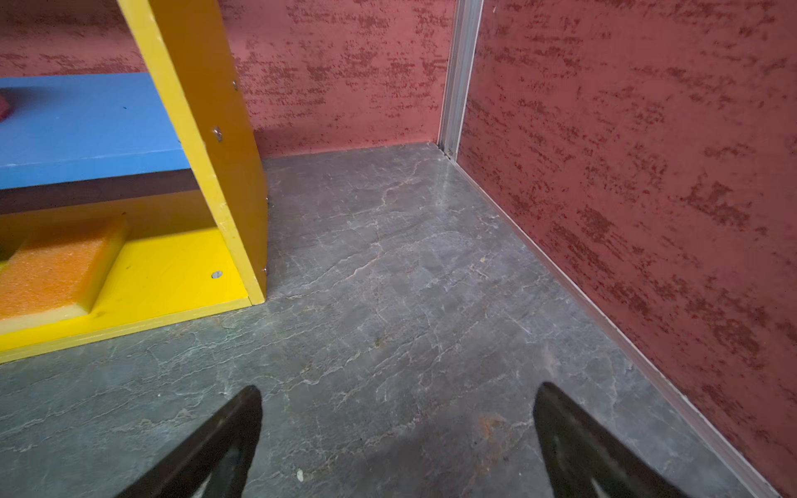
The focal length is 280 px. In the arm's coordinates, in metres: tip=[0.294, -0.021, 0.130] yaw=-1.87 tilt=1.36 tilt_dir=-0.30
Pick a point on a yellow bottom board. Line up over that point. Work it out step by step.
Yellow bottom board: pixel (162, 287)
Spot straight below the gripper: (389, 494)
Error right in the image ≈ -0.209 m
Error up in the image ≈ 0.136 m
Image right, in the arm's axes = (cos(yaw), sin(yaw)) = (cos(-1.87), sin(-1.87)) = (-0.295, -0.956)
Image up, in the arm's axes = (-sin(yaw), cos(yaw)) = (0.956, -0.295)
Move = error right × image right + error up × image up = -0.209 × (-0.295, -0.956) + 0.136 × (0.956, -0.295) = (0.192, 0.160) m
Target = tip + move = (0.294, -0.021) + (0.192, 0.160) = (0.486, 0.139) m
Distance to move = √(0.192² + 0.160²) = 0.250 m
Lined up before the move (within 0.02 m)? 0.250 ≥ 0.02, so no
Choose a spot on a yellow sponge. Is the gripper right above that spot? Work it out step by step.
Yellow sponge: pixel (64, 247)
Spot straight below the gripper: (389, 494)
Error right in the image ≈ -0.303 m
Error up in the image ≈ 0.162 m
Image right, in the arm's axes = (cos(yaw), sin(yaw)) = (cos(-1.87), sin(-1.87)) = (-0.295, -0.956)
Image up, in the arm's axes = (-sin(yaw), cos(yaw)) = (0.956, -0.295)
Move = error right × image right + error up × image up = -0.303 × (-0.295, -0.956) + 0.162 × (0.956, -0.295) = (0.244, 0.242) m
Target = tip + move = (0.294, -0.021) + (0.244, 0.242) = (0.538, 0.221) m
Distance to move = √(0.244² + 0.242²) = 0.344 m
Lined up (within 0.02 m)? 0.344 ≥ 0.02, so no
